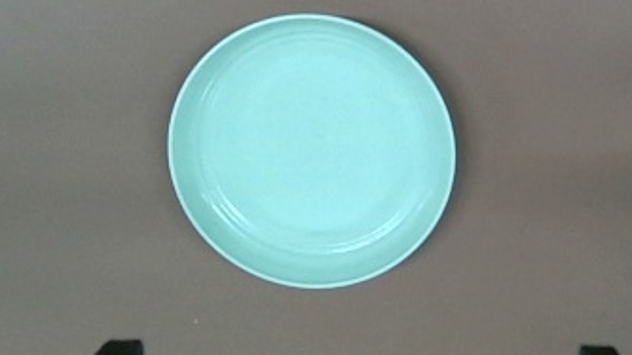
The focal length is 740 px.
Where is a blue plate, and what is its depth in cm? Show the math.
Position in the image: (312, 133)
Endpoints: (169, 151), (454, 151)
Span in pixels = 454 − 169 = 285 px
Physical span ≈ 19.8 cm
Distance from the camera = focal length × physical span / span in pixels = 740 × 19.8 / 285 = 51.4 cm
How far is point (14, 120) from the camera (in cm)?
53.3
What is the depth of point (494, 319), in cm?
56.0
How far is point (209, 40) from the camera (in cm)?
51.5
